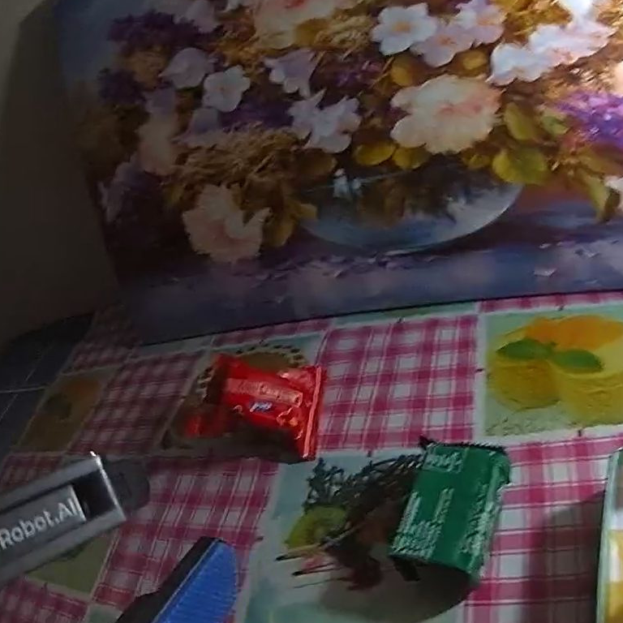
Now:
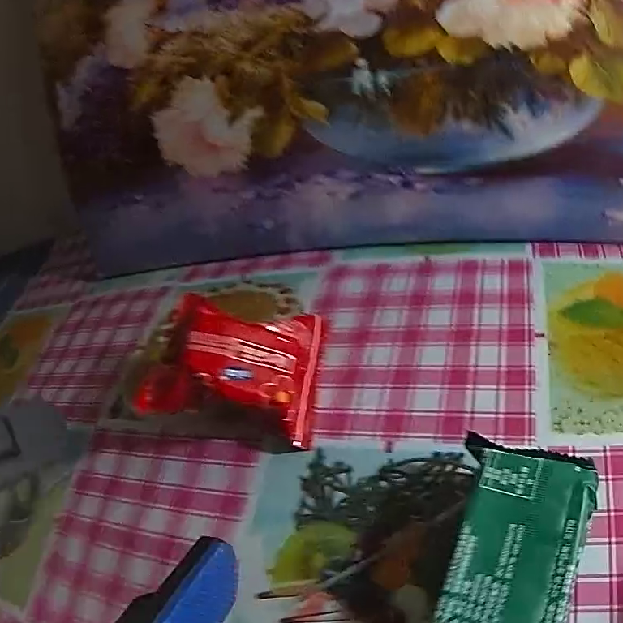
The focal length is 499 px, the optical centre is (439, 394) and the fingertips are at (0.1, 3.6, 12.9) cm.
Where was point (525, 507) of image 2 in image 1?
[453, 478]
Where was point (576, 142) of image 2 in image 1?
[505, 219]
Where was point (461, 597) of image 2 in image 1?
[408, 535]
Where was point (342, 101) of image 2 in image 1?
[328, 203]
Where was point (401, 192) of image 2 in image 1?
[378, 270]
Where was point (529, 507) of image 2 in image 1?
[456, 478]
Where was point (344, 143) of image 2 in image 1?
[331, 235]
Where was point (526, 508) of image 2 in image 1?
[454, 478]
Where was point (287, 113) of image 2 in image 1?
[288, 214]
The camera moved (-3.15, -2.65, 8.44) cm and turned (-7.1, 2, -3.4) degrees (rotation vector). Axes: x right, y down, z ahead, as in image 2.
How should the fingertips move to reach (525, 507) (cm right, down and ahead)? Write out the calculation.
In image 1: (453, 478)
Lens distortion: small
With the camera's turn undone = (453, 478) rotated by (7.1, -2, 3.4) degrees = (432, 416)
Parallax in x = 432 - 525 = -93 px
Pixels from centre = 432 - 439 = -7 px
Depth = (focal length * move right - pixels from centre * move ahead) / parallax = (499 * (-3.15) - (-7) * 8.44) / (-93) = (-1571.85 - (-59.08)) / (-93) = -1512.77 / (-93) = 16.3 cm
Right of the camera ~ 2.9 cm
Down from the camera ~ 3.8 cm
From the fingertips = (right, down, depth) - fingertips = (2.9, 3.8, 16.3) - (0.1, 3.6, 12.9) = (2.8, 0.2, 3.4) cm
Would the fingertips close on that exact spot? no
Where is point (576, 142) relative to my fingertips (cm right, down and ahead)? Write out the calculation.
In image 1: (505, 219)
Lens distortion: too large to triangulate
Depth ~ 24.1 cm
Right of the camera ~ 7.5 cm
Down from the camera ~ -13.8 cm
From the fingertips = (right, down, depth) - fingertips = (7.5, -13.8, 24.1) - (0.1, 3.6, 12.9) = (7.4, -17.4, 11.2) cm
Would the fingertips close on that exact spot? no
